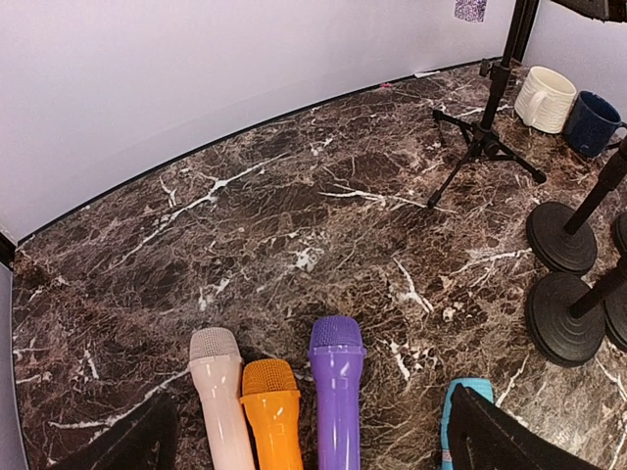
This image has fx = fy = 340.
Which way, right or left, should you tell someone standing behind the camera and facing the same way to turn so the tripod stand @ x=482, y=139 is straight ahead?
right
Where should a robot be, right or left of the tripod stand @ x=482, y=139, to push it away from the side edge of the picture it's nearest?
right
